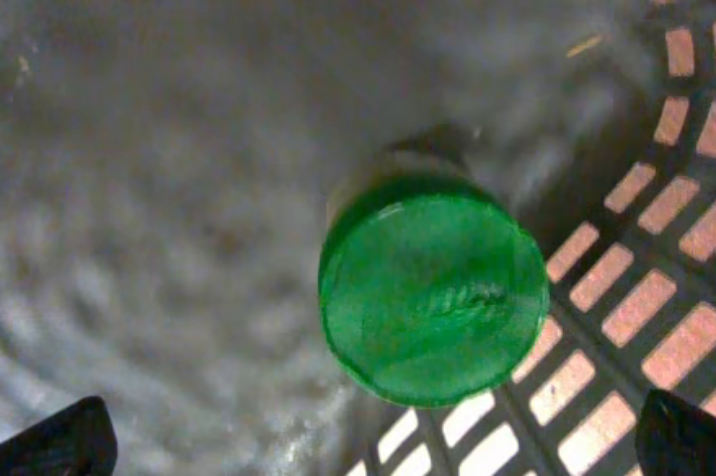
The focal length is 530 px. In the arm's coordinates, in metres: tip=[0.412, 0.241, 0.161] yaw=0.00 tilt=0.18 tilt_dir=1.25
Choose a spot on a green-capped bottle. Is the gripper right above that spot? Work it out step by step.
Green-capped bottle: pixel (431, 287)
Where the gripper would land: (366, 305)
Offset right in the picture ~ 0.018 m
Offset up in the picture ~ 0.005 m
Picture right, in the arm's axes = (cos(yaw), sin(yaw)) = (cos(0.00), sin(0.00)) = (1.000, 0.000)
Picture up, in the arm's axes = (-sin(yaw), cos(yaw)) = (0.000, 1.000)
Move = offset right * picture right + offset up * picture up = 0.018 * (1.000, 0.000) + 0.005 * (0.000, 1.000) = (0.018, 0.005) m
New position = tip + move = (0.412, 0.241) + (0.018, 0.005) = (0.430, 0.246) m
Distance to move = sqrt(0.018**2 + 0.005**2) = 0.019 m
Lined up (within 0.02 m)? 0.019 < 0.02, so yes
